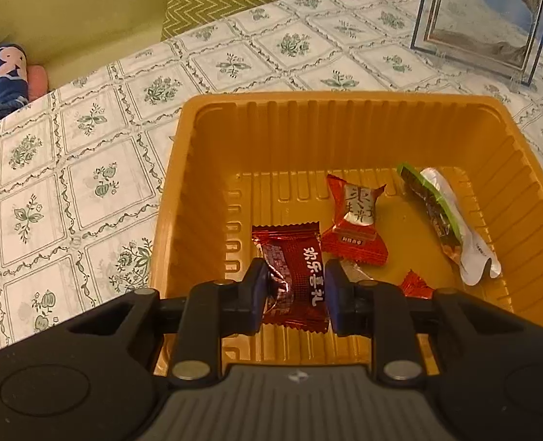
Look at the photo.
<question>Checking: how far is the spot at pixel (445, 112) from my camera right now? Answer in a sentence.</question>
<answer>The spot at pixel (445, 112) has a depth from the camera of 26.2 centimetres.</answer>
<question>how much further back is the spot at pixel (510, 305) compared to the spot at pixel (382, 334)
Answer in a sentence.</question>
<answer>The range offset of the spot at pixel (510, 305) beyond the spot at pixel (382, 334) is 15.0 centimetres.</answer>
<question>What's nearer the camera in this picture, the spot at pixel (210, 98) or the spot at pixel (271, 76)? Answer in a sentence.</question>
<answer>Of the two, the spot at pixel (210, 98) and the spot at pixel (271, 76), the one nearest the camera is the spot at pixel (210, 98).</answer>
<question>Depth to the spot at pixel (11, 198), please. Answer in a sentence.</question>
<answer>Measured from the camera, the spot at pixel (11, 198) is 29.4 centimetres away.</answer>
